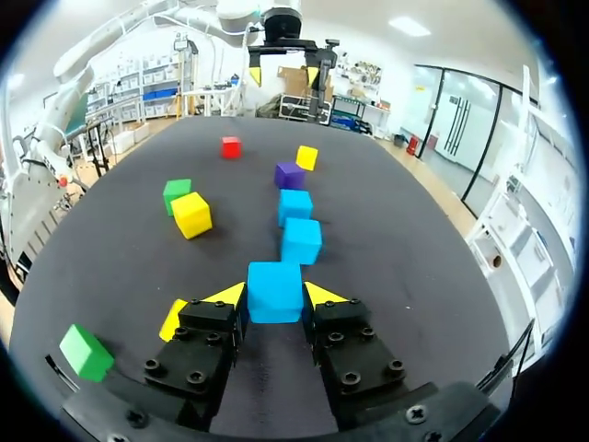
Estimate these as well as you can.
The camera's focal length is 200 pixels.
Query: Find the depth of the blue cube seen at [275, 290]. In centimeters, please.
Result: 10 centimeters
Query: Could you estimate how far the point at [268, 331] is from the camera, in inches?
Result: 5 inches
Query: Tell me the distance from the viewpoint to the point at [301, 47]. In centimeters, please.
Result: 27 centimeters
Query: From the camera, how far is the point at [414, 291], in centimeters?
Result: 16 centimeters
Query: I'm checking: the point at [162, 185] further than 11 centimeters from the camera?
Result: yes
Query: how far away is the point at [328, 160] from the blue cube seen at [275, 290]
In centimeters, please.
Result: 32 centimeters
